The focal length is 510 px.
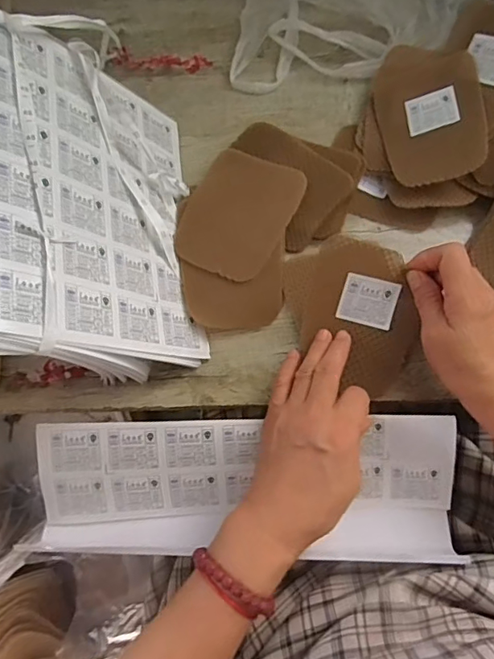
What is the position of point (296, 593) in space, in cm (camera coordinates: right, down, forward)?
(3.8, 20.2, 39.3)

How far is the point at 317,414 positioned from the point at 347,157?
26.8 cm

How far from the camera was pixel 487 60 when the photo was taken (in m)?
0.454

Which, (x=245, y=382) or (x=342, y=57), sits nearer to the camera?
(x=245, y=382)

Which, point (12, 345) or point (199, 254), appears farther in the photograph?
point (199, 254)

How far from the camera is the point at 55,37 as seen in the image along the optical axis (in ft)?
1.379

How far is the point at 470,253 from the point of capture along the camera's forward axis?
1.496 feet

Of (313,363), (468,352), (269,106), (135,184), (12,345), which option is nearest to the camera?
(12,345)

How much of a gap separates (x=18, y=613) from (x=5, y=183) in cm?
59.8

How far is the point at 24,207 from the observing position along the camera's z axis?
346 millimetres

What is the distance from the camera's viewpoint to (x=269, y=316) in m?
0.459

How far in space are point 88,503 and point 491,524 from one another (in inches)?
13.58

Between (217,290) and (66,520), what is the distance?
0.227m

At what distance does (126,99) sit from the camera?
1.549ft

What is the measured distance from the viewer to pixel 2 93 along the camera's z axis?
363 mm

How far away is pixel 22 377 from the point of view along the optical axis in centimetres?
46.2

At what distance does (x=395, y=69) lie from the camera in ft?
1.643

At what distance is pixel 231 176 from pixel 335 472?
0.284 meters

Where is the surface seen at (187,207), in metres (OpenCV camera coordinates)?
(-0.055, -0.114, 0.475)

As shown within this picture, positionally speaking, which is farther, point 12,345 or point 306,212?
point 306,212

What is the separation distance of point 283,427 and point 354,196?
25.1 centimetres

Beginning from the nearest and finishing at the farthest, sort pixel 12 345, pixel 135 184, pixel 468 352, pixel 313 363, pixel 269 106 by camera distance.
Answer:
pixel 12 345, pixel 468 352, pixel 313 363, pixel 135 184, pixel 269 106

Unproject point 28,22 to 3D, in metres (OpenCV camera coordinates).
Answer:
(-0.169, -0.239, 0.401)
